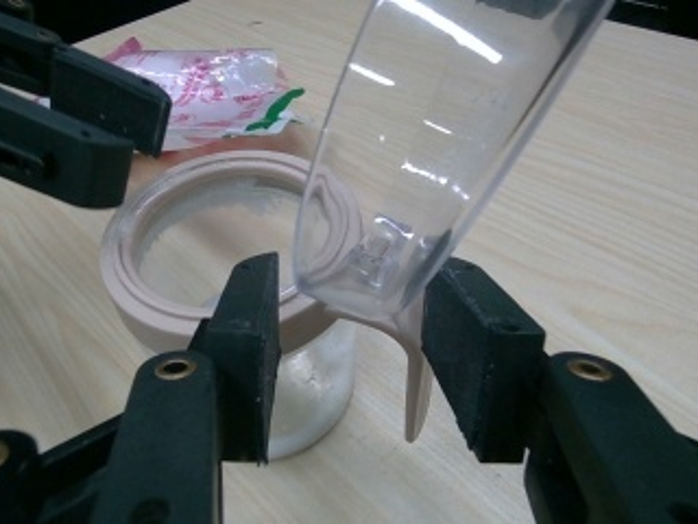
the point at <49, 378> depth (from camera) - 8 inches
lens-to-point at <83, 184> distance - 5 inches
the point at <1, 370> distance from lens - 8 inches
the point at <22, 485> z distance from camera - 2 inches
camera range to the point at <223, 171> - 6 inches
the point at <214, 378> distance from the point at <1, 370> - 8 inches
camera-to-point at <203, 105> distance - 12 inches
